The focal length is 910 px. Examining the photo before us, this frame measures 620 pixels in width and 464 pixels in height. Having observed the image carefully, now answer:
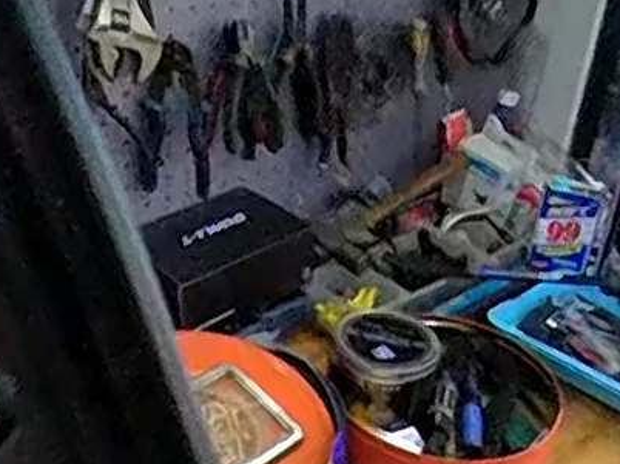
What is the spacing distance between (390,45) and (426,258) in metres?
0.312

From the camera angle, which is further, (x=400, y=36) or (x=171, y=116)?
(x=400, y=36)

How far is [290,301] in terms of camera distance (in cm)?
119.1

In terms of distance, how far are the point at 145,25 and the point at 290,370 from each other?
0.392 metres

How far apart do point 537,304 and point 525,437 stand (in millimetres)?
239

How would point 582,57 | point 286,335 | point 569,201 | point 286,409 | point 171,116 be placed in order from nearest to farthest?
point 286,409 < point 171,116 < point 286,335 < point 569,201 < point 582,57

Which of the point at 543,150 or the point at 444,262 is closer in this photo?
the point at 444,262

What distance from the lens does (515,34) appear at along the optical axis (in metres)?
1.427

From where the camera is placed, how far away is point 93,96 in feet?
3.305

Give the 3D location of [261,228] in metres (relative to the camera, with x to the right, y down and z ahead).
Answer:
(-0.062, -0.004, 1.175)

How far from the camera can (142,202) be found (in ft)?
3.551

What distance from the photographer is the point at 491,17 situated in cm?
136.9

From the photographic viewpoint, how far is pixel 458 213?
1403 millimetres

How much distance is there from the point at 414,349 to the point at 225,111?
0.364m

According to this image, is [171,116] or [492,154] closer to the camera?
[171,116]

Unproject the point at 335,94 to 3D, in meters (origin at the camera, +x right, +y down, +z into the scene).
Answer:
(0.036, -0.188, 1.263)

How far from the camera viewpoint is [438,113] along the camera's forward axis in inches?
55.05

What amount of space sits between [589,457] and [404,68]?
1.997ft

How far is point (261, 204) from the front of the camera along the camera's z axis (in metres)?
1.174

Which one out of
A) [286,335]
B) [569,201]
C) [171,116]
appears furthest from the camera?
[569,201]

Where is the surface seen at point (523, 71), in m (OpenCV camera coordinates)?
(0.344, -0.258, 1.468)

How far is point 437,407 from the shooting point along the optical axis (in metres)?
1.052

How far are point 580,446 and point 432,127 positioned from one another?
56.8 centimetres
